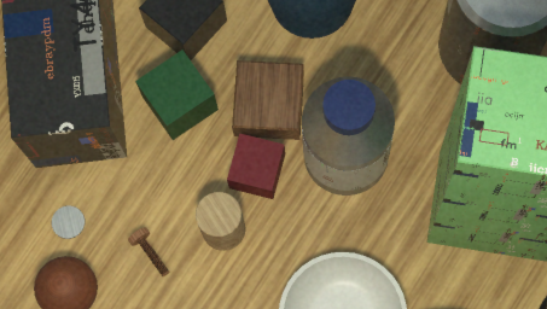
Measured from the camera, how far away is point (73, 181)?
927mm

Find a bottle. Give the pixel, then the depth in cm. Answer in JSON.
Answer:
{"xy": [347, 135], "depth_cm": 82.3}

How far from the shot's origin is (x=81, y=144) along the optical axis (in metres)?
0.885

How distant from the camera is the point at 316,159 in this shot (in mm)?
855

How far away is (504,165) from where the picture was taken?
69.7 cm

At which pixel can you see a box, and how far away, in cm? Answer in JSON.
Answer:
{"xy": [62, 58], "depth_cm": 86.5}

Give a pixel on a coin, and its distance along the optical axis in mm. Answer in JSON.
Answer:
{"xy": [68, 222], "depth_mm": 918}

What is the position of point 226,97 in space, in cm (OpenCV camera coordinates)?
(-3.1, -3.8, 93.7)

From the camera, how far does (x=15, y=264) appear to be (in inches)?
35.99

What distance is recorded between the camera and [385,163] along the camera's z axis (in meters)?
0.894

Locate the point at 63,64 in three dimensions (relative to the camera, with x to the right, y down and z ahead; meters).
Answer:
(-0.129, -0.055, 0.864)

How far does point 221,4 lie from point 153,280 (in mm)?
184

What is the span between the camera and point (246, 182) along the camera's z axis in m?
0.896

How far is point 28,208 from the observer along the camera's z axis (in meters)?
0.923
